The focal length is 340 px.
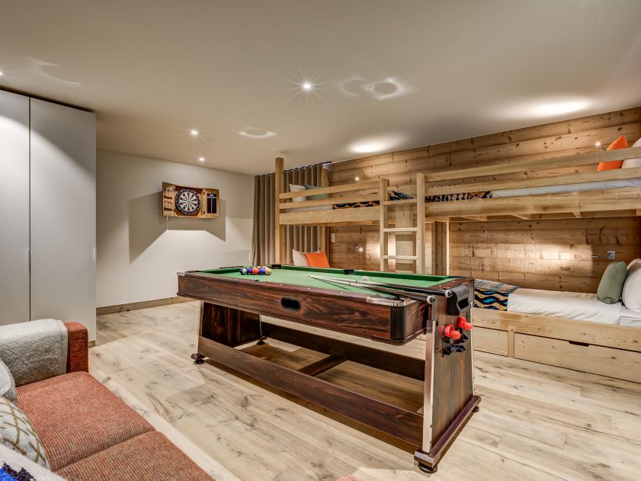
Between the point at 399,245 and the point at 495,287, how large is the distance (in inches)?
43.3

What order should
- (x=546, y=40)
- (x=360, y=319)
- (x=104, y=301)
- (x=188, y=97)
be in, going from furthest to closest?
1. (x=104, y=301)
2. (x=188, y=97)
3. (x=546, y=40)
4. (x=360, y=319)

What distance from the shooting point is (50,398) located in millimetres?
1534

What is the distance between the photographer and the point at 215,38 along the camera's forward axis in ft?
7.61

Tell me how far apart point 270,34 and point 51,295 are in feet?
10.6

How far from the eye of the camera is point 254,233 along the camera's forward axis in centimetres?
715

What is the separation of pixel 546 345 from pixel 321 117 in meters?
3.16

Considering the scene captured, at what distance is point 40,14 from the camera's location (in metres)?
2.09

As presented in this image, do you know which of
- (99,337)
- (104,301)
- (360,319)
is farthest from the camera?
(104,301)

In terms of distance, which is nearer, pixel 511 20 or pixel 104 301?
pixel 511 20

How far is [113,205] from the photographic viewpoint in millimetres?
5206

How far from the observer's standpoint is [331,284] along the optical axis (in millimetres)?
2356

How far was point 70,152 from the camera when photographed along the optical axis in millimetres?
3519

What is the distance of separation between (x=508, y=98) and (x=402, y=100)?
102cm

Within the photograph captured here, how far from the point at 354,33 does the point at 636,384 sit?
3395mm

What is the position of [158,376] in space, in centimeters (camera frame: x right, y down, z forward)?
(-134, 113, 283)

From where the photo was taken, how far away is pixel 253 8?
79.4 inches

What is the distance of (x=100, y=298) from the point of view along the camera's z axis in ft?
16.7

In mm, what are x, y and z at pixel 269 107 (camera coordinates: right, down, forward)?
(-525, -1375, 3496)

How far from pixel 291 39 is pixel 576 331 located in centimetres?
326

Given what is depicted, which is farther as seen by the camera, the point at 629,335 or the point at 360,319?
the point at 629,335

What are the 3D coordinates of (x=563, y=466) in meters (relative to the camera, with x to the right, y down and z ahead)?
(1.24, 1.15, 1.68)
